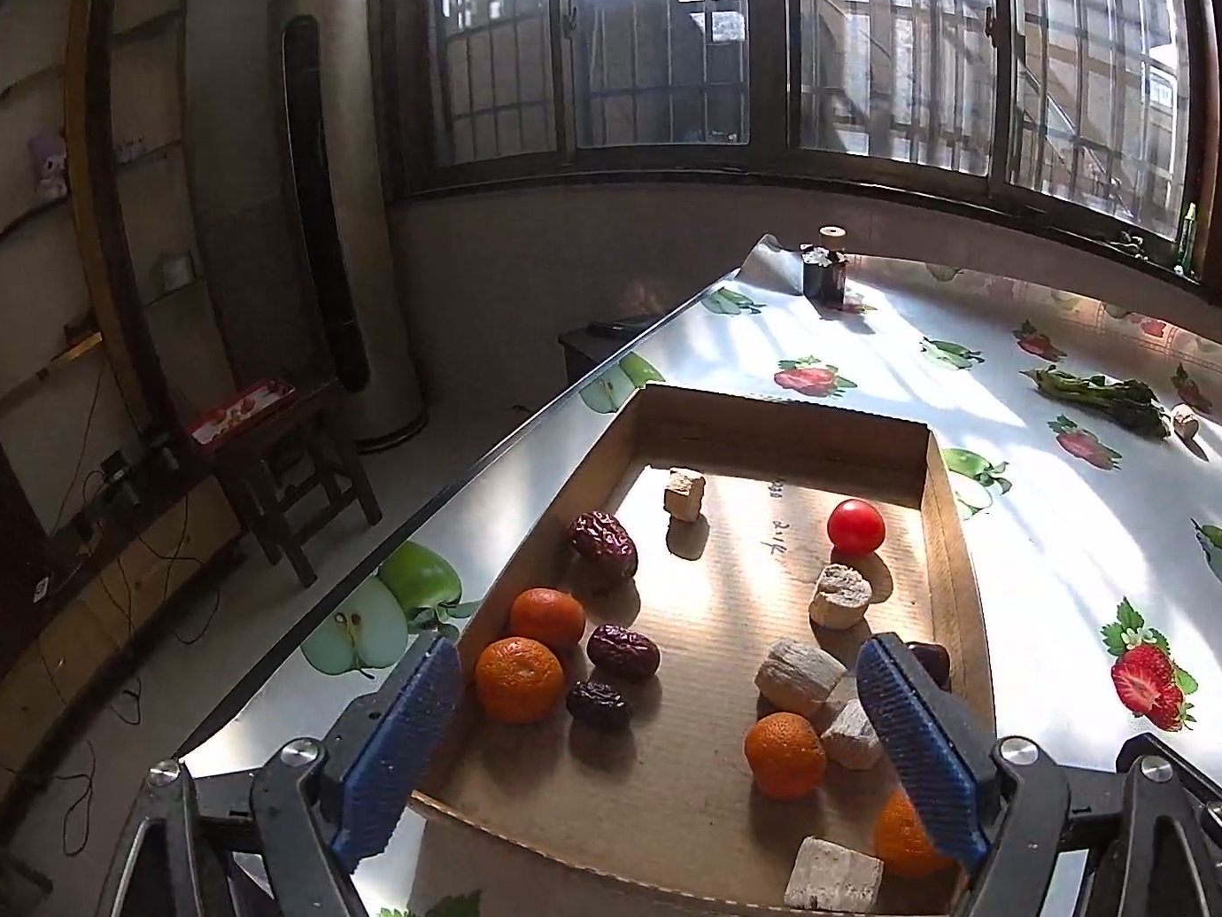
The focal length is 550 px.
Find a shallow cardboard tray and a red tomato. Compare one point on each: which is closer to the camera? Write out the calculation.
Shallow cardboard tray: pixel (654, 806), depth ≈ 17.8 cm
Red tomato: pixel (856, 526), depth ≈ 27.0 cm
Compare the depths: 17.8 < 27.0
Closer to the camera: shallow cardboard tray
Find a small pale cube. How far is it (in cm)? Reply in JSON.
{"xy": [837, 879], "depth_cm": 12.7}
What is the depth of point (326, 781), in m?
0.061
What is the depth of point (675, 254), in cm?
141.0
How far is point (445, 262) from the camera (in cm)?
170.6
